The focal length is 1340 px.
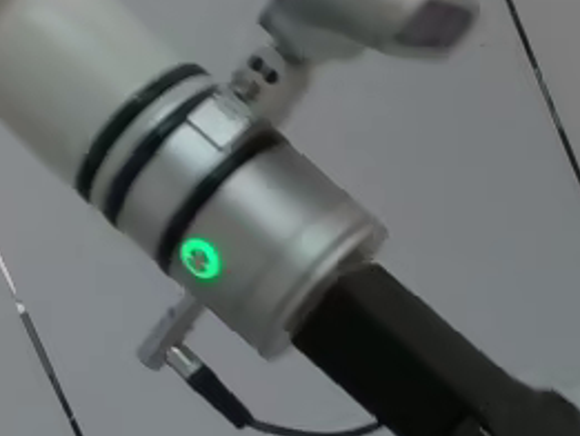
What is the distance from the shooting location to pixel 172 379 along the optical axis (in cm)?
92.8

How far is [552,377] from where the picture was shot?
99.2 centimetres

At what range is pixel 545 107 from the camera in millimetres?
990

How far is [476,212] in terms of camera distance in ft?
3.216

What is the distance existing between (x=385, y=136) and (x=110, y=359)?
0.248m

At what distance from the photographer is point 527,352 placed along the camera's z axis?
0.990 m

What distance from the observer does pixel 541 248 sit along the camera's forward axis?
0.992m

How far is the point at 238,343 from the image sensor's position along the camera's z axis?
0.939 m

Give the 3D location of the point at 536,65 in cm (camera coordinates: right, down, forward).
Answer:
(18.3, -11.3, 98.8)

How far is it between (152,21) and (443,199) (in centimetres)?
24.2

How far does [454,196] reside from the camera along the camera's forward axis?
976mm

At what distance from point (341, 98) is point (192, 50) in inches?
4.35

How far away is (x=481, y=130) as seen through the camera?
3.214ft

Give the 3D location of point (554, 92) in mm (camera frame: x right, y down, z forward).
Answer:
(196, -93, 986)

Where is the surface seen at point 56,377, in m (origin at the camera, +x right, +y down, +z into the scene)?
(-0.154, 0.106, 0.909)

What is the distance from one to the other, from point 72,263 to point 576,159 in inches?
14.80

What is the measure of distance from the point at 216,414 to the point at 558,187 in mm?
303
